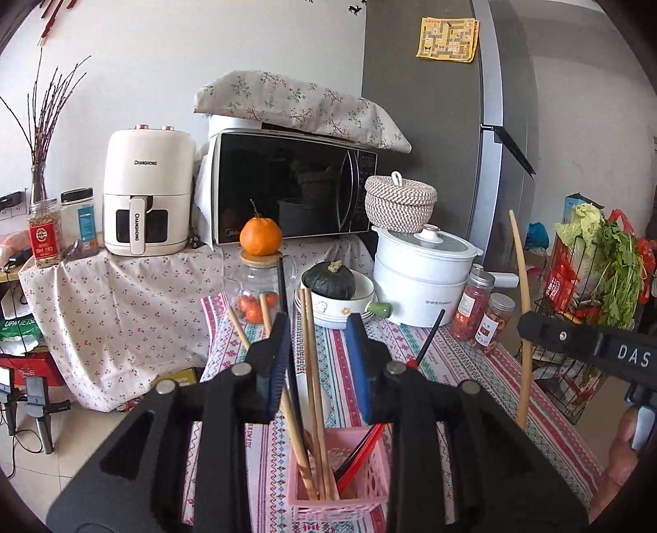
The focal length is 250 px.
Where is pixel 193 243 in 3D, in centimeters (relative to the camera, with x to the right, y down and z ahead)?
(-30.5, -3.6, 57.2)

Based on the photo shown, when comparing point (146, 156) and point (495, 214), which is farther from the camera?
point (495, 214)

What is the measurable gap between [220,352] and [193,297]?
0.24 m

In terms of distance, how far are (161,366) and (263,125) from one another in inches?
23.65

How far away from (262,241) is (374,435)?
35.6 cm

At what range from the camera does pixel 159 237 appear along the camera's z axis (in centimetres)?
48.3

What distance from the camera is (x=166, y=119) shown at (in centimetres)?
59.6

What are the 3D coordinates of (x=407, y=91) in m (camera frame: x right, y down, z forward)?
(0.321, -0.596, 0.719)

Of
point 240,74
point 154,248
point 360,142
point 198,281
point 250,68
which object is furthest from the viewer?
point 250,68

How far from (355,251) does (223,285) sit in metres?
0.42

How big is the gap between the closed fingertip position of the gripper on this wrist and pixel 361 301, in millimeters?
332

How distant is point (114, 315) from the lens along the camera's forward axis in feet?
1.44

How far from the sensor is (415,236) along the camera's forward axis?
0.52 m

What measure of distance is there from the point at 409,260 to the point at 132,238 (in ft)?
1.78

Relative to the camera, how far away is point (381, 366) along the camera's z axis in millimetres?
81

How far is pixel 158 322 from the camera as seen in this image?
51.6cm

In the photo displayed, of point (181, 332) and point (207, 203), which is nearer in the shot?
point (207, 203)

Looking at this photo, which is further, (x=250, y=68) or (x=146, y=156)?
(x=250, y=68)

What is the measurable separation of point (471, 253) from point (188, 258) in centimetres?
61.1

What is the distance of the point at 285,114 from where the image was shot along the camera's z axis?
1.557 ft

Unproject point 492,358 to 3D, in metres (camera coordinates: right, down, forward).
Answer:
(0.354, 0.203, 0.390)

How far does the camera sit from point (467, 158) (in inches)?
23.70

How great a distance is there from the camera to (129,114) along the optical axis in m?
0.52

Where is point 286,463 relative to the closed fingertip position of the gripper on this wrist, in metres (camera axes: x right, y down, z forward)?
(-0.034, 0.196, 0.082)

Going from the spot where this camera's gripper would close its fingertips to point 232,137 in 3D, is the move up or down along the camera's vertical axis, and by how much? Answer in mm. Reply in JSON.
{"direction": "up", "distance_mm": 278}

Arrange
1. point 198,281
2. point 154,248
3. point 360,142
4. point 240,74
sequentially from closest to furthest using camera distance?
point 240,74, point 154,248, point 198,281, point 360,142

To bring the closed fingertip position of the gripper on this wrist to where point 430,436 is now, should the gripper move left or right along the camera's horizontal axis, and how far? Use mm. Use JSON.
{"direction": "right", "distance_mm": 30}
